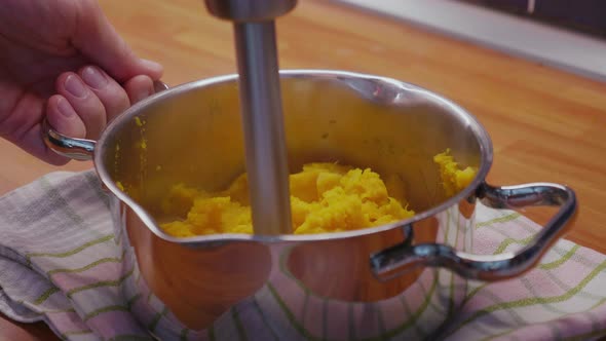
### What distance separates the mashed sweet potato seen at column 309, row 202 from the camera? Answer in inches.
27.6 in

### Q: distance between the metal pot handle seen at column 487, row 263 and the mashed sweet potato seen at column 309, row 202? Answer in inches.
6.4 in

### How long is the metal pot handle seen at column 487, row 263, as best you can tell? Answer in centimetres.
9.0 cm

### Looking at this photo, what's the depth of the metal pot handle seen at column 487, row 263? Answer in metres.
0.559 m

